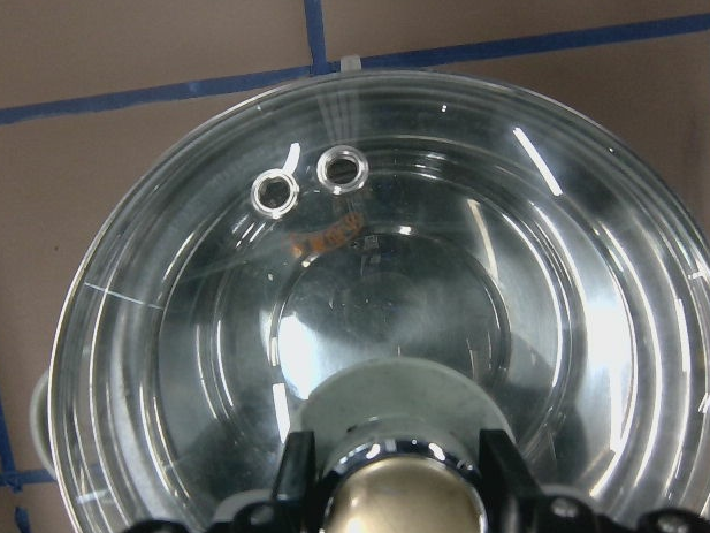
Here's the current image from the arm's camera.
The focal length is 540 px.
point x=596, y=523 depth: 10.7 cm
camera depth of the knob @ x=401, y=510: 12.9 cm
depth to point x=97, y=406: 20.4 cm
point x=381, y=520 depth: 12.9 cm
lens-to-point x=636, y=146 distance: 32.2 cm
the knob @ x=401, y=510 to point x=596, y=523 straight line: 4.4 cm
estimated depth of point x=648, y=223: 19.0 cm
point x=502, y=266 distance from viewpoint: 25.4 cm
